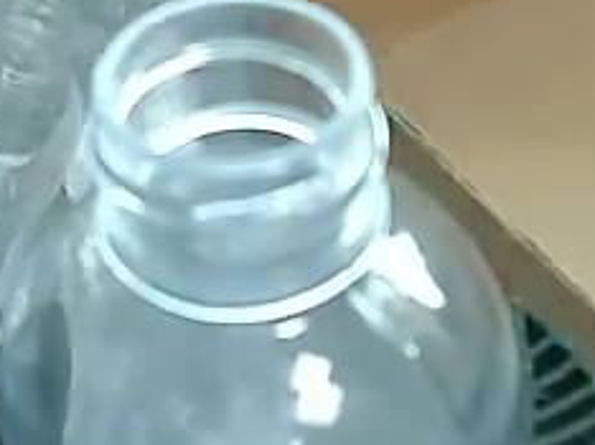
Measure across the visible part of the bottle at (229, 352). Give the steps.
True span ≈ 4.7 cm
Endpoints: (3, 352), (519, 352)
Span in pixels = 519 - 3 = 516 px
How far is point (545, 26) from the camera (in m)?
0.29
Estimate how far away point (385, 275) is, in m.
0.10
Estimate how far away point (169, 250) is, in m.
0.09
